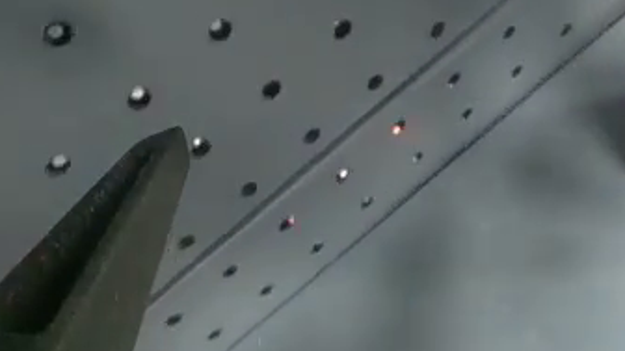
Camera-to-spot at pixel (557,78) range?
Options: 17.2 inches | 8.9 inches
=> 8.9 inches
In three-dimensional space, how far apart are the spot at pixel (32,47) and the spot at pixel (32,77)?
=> 0.3 inches
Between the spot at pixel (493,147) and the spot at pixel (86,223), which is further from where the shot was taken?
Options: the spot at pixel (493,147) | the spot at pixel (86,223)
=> the spot at pixel (493,147)
